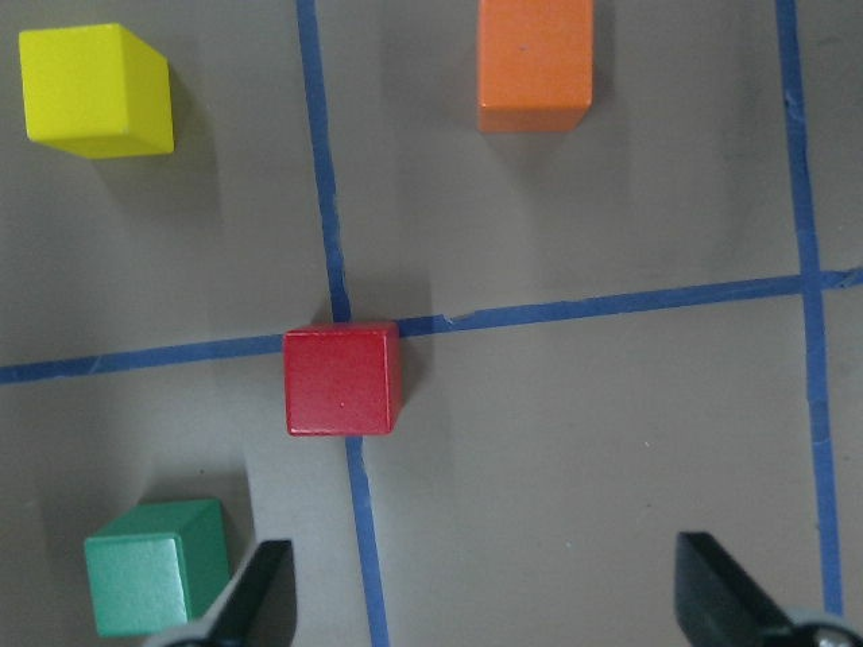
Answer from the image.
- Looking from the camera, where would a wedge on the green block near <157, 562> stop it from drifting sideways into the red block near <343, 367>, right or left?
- Right
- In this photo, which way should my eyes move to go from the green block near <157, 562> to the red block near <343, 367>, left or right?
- Right
